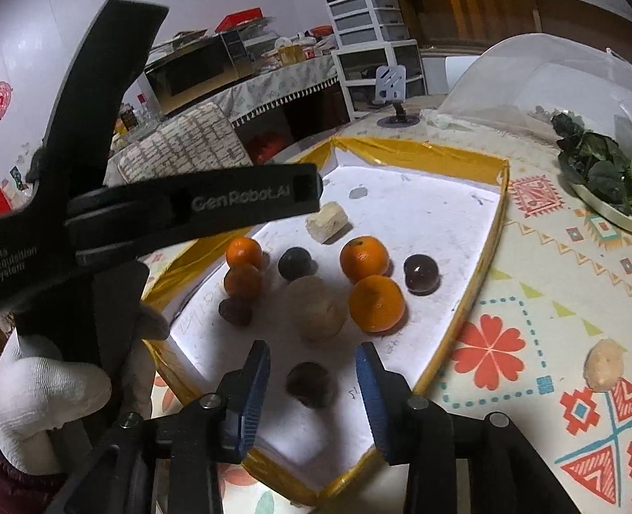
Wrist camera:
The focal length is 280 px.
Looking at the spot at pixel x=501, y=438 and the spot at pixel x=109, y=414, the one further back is the spot at pixel x=109, y=414.
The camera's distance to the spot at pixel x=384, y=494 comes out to 104 millimeters.
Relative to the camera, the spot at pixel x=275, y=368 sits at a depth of 179 millimeters.
